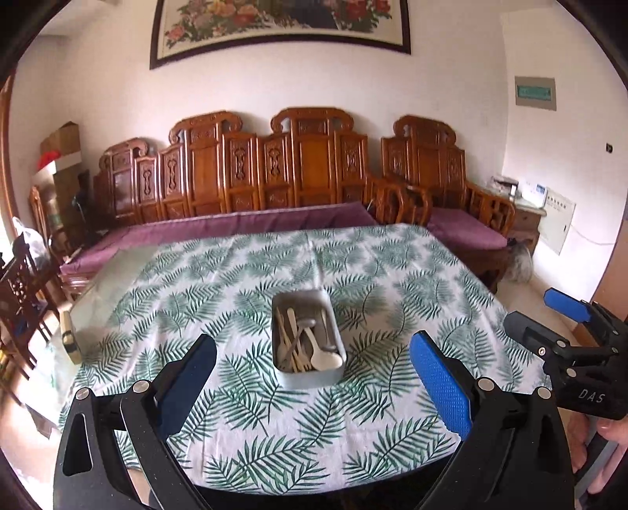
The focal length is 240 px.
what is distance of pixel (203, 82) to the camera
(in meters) approximately 1.101 m
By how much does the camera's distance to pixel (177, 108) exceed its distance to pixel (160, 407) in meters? approximately 1.098 m
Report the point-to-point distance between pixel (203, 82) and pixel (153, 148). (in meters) approximately 0.573 m
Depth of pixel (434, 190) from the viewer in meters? approximately 1.503 m
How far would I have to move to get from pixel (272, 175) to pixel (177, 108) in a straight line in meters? approximately 0.859 m
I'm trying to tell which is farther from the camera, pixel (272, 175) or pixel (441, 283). pixel (272, 175)
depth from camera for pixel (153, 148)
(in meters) approximately 1.267 m
